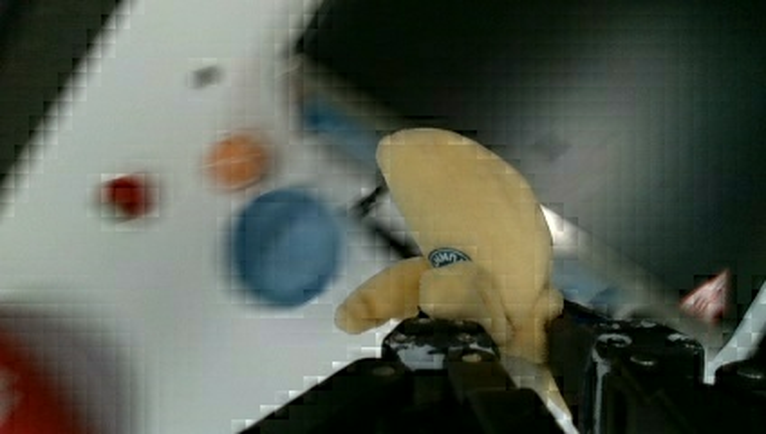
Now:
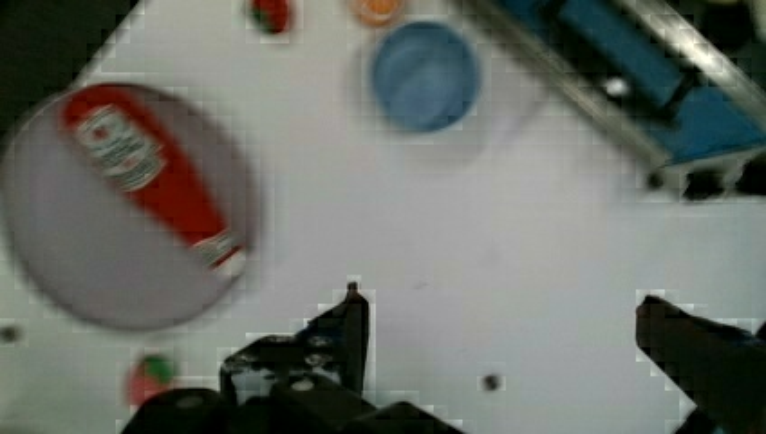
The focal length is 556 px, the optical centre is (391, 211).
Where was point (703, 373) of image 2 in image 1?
on the gripper
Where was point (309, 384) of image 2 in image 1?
on the gripper
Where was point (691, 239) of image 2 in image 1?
out of view
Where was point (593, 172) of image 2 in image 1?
out of view
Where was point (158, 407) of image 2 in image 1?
on the gripper
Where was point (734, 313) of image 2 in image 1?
out of view
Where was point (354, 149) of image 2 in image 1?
out of view
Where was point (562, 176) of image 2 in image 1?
out of view
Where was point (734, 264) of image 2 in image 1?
out of view
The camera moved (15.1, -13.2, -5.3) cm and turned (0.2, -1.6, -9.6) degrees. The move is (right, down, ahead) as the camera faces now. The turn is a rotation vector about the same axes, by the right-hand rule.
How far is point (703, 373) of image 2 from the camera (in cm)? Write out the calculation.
In image 1: it moves with the camera, so can't triangulate
Depth by eye ≈ 13.4 cm
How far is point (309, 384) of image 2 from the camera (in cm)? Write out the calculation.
In image 1: it moves with the camera, so can't triangulate
Depth by eye ≈ 10.2 cm
